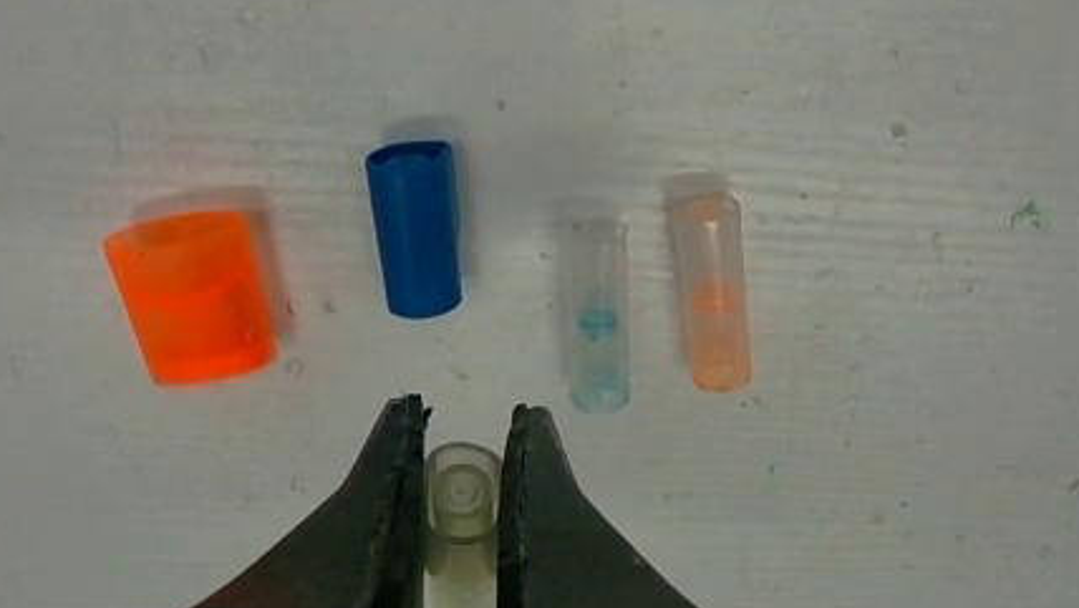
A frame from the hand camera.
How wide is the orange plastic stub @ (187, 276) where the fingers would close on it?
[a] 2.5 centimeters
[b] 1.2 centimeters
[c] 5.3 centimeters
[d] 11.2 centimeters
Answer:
a
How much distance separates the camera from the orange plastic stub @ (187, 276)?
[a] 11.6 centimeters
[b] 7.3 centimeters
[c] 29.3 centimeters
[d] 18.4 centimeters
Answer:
d
